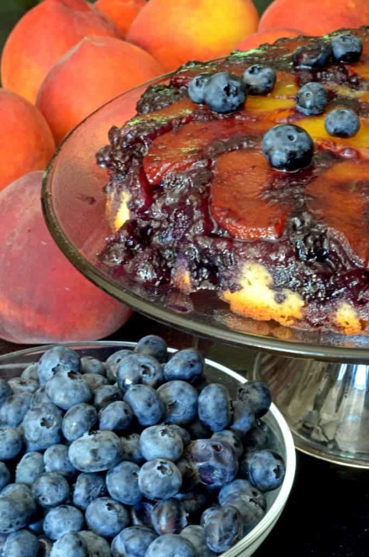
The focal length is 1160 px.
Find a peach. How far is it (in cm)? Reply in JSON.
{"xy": [91, 80], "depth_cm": 60.9}
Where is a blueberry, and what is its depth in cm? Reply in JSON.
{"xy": [95, 451], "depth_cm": 39.1}
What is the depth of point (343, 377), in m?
0.514
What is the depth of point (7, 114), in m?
0.580
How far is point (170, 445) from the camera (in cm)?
39.5
